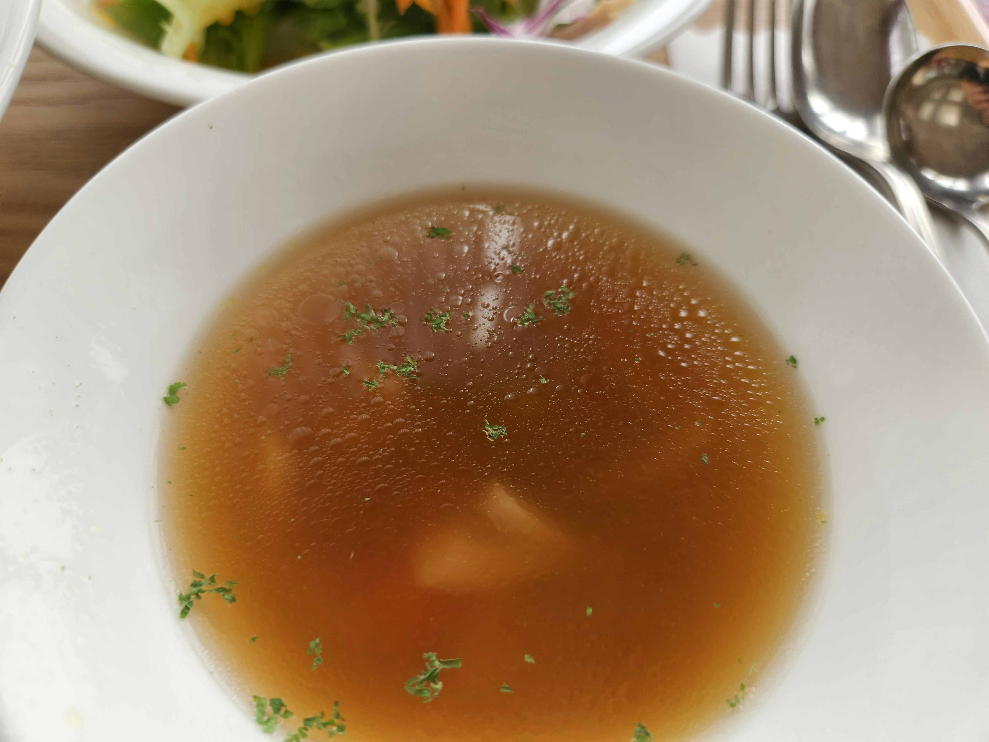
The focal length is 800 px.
Measured from the camera, the spoon handle at (909, 202) is 170mm away.
Between the spoon handle at (909, 202) and the chopped parsley flake at (366, 321), the distance is 118mm.
Of the chopped parsley flake at (366, 321) and the spot at (99, 268), the one nearer the lens is the spot at (99, 268).
